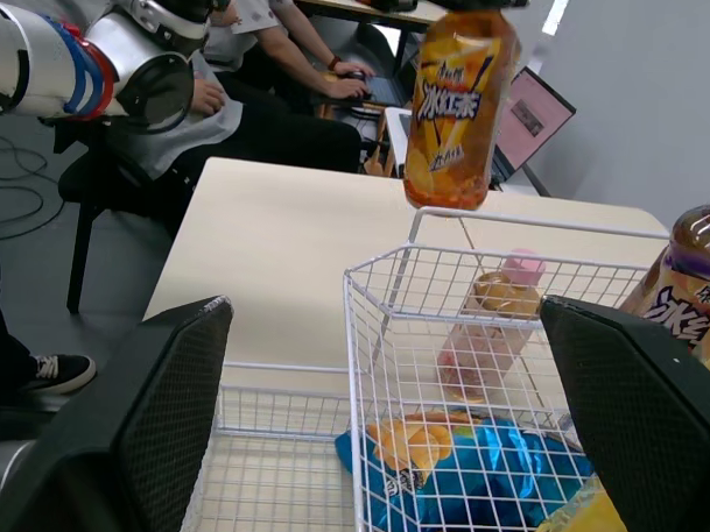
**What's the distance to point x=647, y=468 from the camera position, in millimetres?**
About 68 mm.

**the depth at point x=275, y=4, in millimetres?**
Its depth is about 1508 mm.

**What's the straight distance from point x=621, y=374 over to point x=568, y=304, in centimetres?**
It's about 2.1 cm.

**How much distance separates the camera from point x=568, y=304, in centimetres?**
Depth: 9.3 cm.

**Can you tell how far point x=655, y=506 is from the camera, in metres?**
0.067 m.

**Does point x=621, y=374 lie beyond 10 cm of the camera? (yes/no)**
No.

